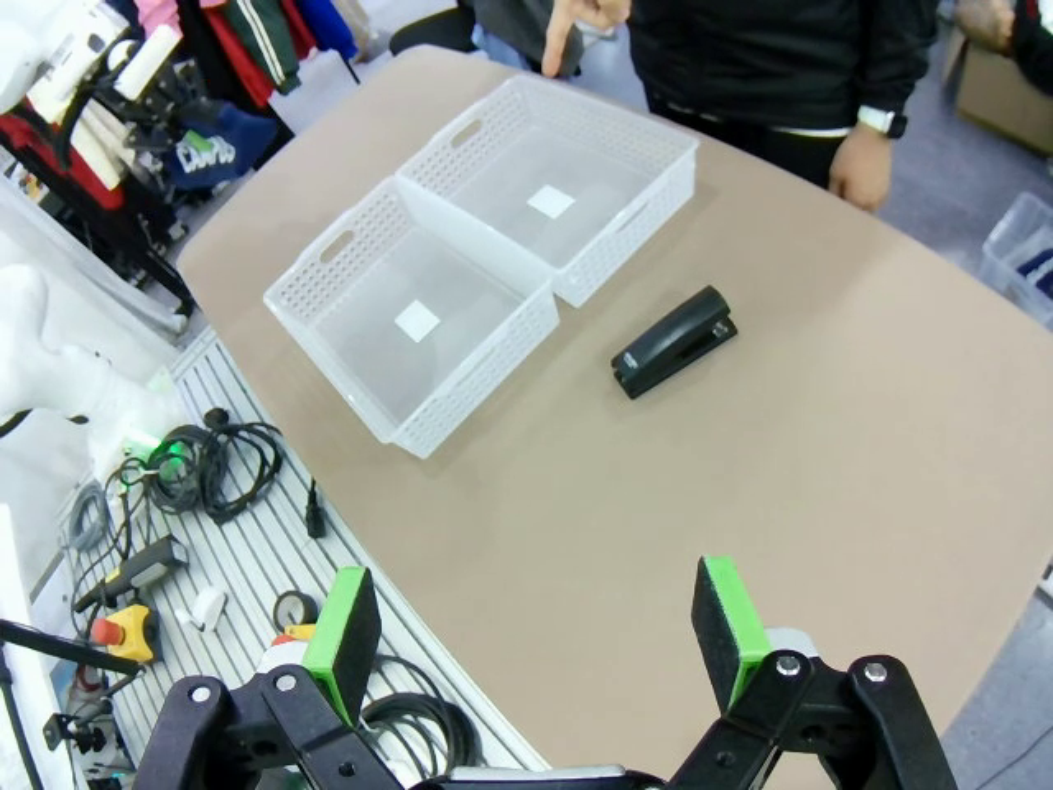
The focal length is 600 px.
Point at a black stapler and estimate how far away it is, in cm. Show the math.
Location: (696, 328)
Endpoints: (619, 381), (727, 306)
Apparent size = sqrt((727 - 619)^2 + (381 - 306)^2) = 131 px
True size ≈ 11.4 cm
Distance from the camera = focal length * true size / apparent size = 600 * 11.4 / 131 = 52.2 cm
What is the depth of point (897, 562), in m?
0.398
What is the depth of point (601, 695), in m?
0.427
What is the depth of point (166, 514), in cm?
82.8
